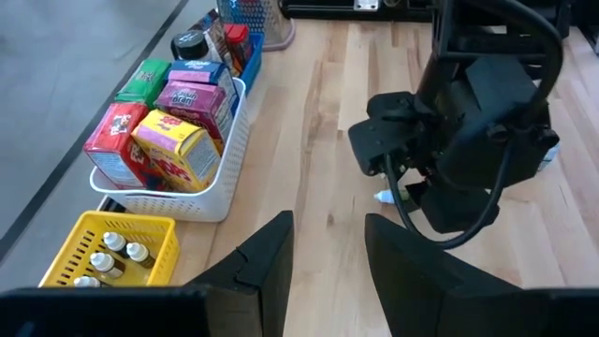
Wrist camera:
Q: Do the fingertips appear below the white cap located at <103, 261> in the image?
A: No.
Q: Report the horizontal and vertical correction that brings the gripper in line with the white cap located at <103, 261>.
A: 22.6 cm left, then 14.8 cm down.
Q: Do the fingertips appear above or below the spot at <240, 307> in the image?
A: Above.
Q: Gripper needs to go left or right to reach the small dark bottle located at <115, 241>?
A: Left.
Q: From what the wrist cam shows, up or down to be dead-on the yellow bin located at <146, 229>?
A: Down.
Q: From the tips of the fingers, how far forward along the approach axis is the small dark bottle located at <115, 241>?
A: 19.4 cm.
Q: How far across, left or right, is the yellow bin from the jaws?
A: 19.0 cm left.
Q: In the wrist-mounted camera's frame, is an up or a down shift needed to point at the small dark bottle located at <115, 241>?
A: Down.
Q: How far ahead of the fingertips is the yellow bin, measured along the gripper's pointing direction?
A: 20.5 cm.
